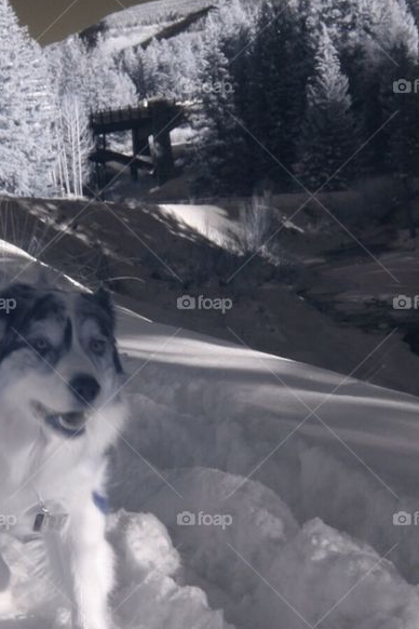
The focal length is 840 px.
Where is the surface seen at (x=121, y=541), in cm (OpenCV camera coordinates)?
(-44, 115, 414)

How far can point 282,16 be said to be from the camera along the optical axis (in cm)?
3656

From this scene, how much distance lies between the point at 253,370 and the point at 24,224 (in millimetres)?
22577

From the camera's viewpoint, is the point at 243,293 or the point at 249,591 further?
the point at 243,293

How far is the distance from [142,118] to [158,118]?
694 mm

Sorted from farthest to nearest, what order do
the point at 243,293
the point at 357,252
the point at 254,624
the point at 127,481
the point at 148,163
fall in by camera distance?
the point at 148,163 → the point at 357,252 → the point at 243,293 → the point at 127,481 → the point at 254,624

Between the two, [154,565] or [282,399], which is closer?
[154,565]

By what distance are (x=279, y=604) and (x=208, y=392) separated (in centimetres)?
236

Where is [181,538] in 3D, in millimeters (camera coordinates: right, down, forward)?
(-137, 1152, 4238)

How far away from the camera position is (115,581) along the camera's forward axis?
3.77 meters

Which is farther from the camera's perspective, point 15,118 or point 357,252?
point 15,118

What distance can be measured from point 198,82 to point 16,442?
33366 millimetres

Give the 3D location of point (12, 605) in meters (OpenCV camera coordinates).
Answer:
(-0.94, 1.38, 3.80)

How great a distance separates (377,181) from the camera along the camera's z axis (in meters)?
32.7

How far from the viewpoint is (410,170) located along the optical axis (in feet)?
101

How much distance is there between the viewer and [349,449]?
4503 mm

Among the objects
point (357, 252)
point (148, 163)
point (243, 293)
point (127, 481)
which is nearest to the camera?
point (127, 481)

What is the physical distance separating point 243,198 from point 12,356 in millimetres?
30340

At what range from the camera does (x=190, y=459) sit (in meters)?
5.16

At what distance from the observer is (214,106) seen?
115 feet

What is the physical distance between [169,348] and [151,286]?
1668 centimetres

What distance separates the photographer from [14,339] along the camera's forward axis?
3.70 meters

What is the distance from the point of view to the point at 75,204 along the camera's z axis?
31.9 meters
